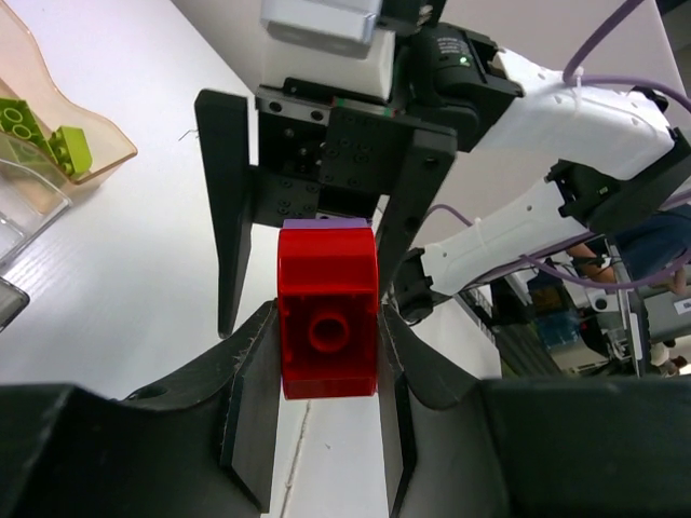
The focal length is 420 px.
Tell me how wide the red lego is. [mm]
Somewhere near 31 mm.
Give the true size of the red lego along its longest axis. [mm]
Estimated 61 mm.
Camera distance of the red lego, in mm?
About 134 mm from the camera.
